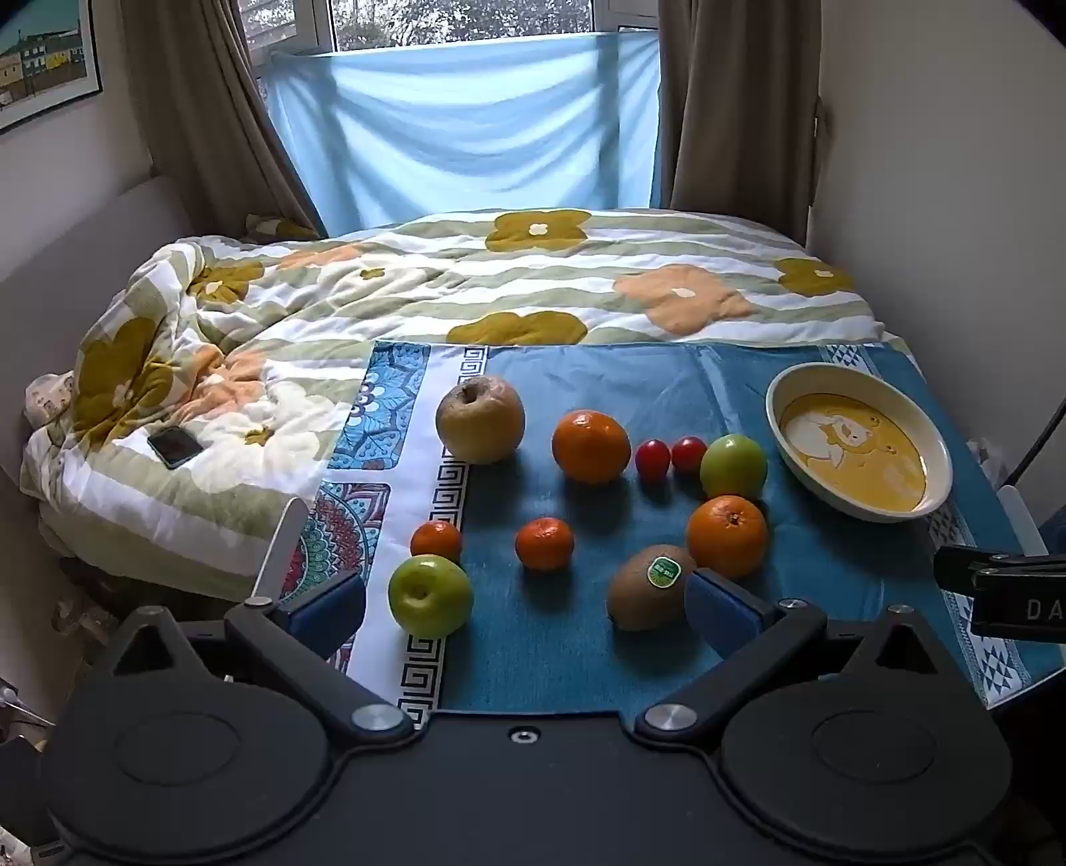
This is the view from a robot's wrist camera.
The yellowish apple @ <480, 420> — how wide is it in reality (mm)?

Probably around 71 mm.

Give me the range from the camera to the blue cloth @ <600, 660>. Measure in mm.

Estimated at 297 mm.

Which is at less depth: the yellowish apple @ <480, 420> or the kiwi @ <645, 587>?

The kiwi.

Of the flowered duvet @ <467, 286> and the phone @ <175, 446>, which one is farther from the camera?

My answer is the flowered duvet.

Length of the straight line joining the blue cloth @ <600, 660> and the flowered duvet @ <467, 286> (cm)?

Somewhere around 94.8 cm.

